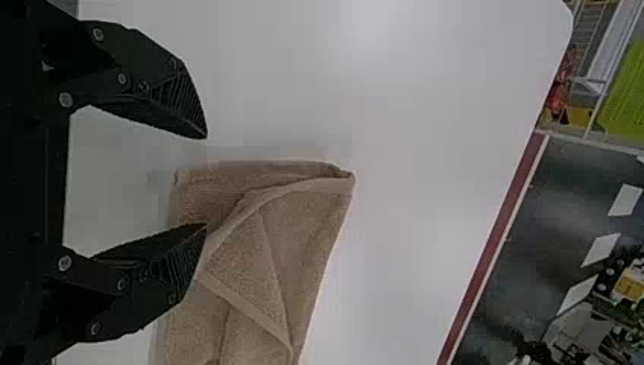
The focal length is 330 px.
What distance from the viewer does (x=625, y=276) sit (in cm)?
650.4

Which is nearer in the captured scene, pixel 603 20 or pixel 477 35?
pixel 477 35

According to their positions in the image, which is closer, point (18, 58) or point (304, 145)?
point (18, 58)

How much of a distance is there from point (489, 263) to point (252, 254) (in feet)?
10.198

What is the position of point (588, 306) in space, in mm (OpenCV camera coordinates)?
(5383, 2533, 6579)

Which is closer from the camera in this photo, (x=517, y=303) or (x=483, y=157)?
(x=483, y=157)

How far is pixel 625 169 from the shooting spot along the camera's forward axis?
184.18 inches

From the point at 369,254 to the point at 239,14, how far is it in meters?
0.287

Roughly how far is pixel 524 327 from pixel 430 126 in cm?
526.0

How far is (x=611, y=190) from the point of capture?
15.279ft

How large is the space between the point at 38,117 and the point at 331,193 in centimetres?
20.7

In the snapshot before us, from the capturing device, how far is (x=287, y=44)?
241mm

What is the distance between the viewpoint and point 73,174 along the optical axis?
0.192 metres

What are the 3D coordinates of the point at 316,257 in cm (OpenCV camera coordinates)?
(-0.5, 7.2, 30.9)

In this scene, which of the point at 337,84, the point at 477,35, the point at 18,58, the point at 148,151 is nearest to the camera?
the point at 18,58

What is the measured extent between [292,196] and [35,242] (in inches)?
7.12

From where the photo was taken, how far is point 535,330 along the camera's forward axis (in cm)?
491.6

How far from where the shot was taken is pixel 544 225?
342.2cm

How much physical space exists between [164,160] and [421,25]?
0.845ft

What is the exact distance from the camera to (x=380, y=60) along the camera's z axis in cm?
29.7

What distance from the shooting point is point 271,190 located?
243 millimetres

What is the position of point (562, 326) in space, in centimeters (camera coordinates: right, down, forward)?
(430.4, 259.7, 582.4)

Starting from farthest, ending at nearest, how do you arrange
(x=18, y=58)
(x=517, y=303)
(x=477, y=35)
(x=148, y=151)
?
(x=517, y=303)
(x=477, y=35)
(x=148, y=151)
(x=18, y=58)
